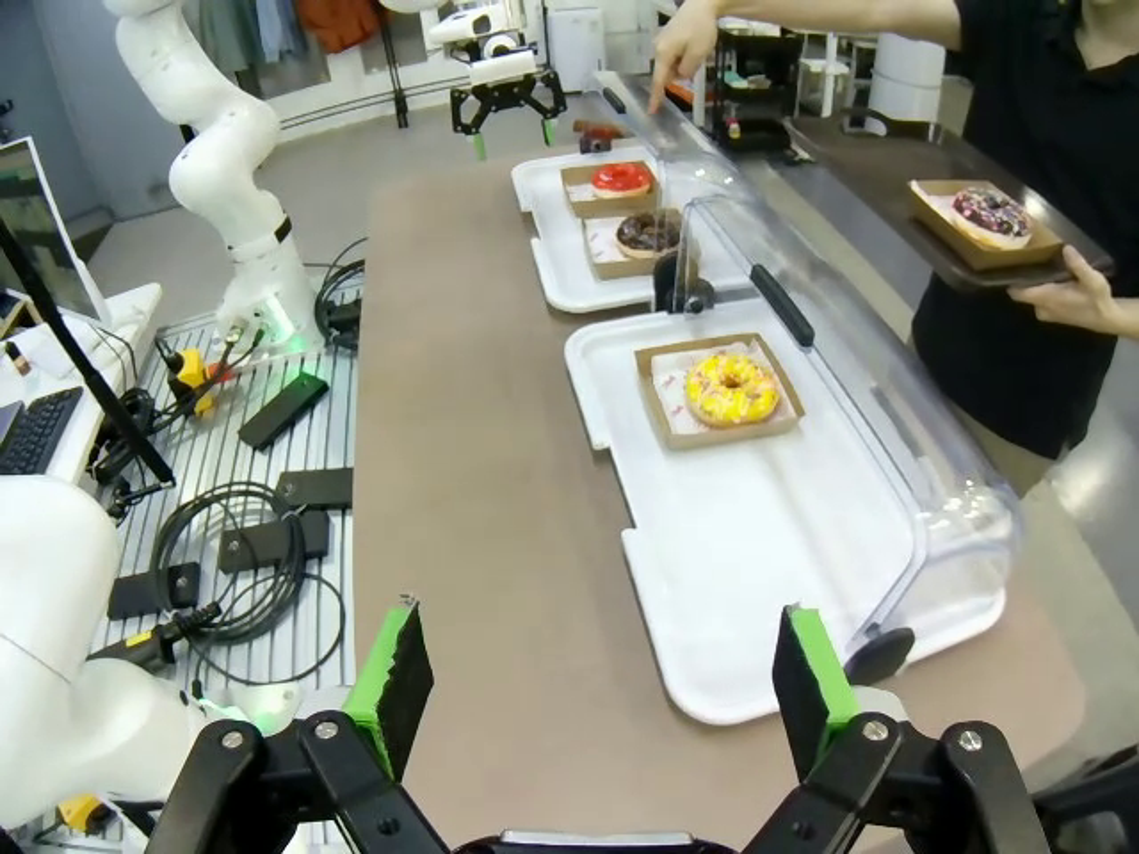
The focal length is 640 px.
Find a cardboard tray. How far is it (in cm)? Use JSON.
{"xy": [575, 177], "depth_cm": 100.7}
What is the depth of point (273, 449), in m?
0.873
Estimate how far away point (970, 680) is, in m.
0.432
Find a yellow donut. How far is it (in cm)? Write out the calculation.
Pixel: (730, 392)
Endpoints: (686, 390), (776, 390)
Size in pixels = 776 − 686 = 90 px
True size ≈ 9.2 cm
Depth = focal length × true size / size in pixels = 640 × 9.2 / 90 = 65.4 cm
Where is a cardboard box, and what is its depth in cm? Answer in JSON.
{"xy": [776, 426], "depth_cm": 60.3}
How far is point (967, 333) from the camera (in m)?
0.725
